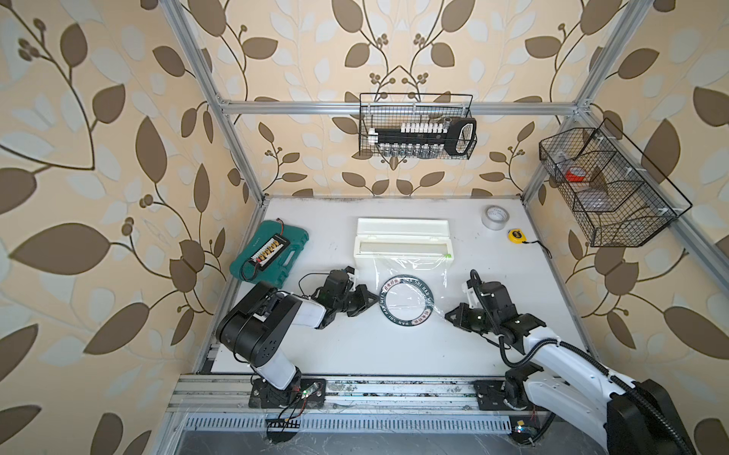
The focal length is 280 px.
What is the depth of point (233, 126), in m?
1.006
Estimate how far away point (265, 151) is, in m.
1.094
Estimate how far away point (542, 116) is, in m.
0.978
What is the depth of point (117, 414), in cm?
60.6
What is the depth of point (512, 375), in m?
0.672
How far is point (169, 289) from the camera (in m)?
0.753
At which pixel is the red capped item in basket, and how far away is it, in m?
(573, 174), 0.820 m
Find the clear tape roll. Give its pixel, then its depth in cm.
(494, 217), 115.4 cm
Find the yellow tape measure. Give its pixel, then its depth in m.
(515, 235), 1.064 m
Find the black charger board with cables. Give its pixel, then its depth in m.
(264, 257), 0.960 m
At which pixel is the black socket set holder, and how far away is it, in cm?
(455, 137), 85.6 cm
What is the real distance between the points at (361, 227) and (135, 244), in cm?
63.8
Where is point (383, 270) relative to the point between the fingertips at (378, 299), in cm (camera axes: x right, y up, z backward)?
1.7, 9.2, -2.0
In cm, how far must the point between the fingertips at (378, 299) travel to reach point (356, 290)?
10.5
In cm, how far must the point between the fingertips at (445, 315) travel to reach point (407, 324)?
11.9
